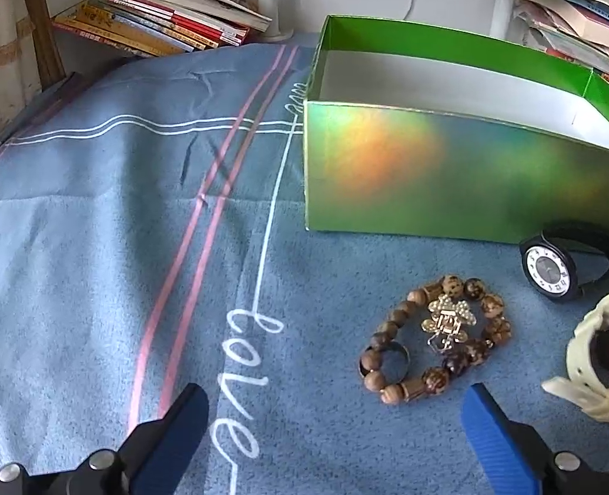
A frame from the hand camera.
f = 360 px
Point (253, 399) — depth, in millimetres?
About 130 mm
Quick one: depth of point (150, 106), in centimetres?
About 31.7 cm
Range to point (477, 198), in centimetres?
About 15.8 cm
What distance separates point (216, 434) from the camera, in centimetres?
About 12.0 cm
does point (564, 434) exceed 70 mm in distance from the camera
Yes
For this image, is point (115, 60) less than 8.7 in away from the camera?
No
